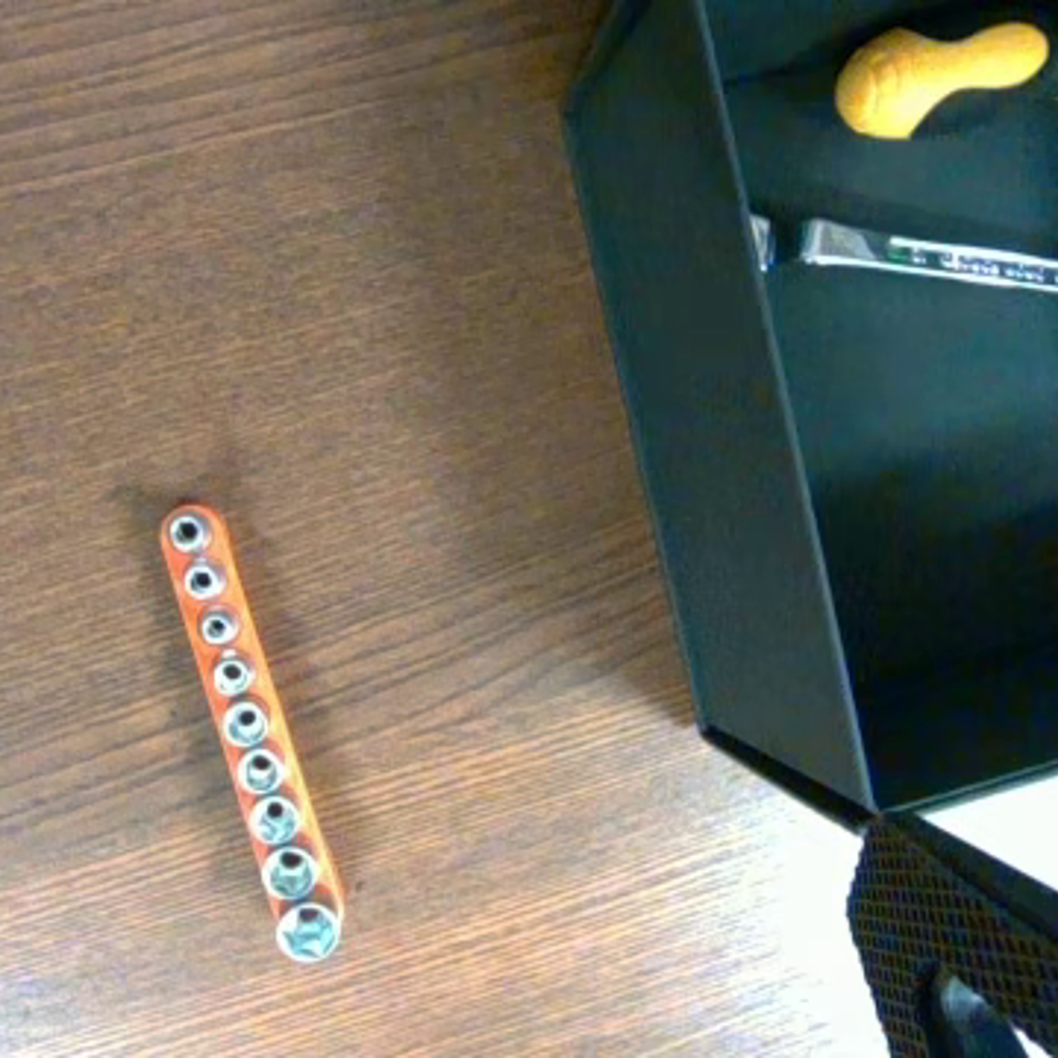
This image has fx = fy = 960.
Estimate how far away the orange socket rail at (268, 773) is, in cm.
24.5
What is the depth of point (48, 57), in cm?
25.1
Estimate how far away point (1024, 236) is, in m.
0.274
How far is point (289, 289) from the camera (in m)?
0.258
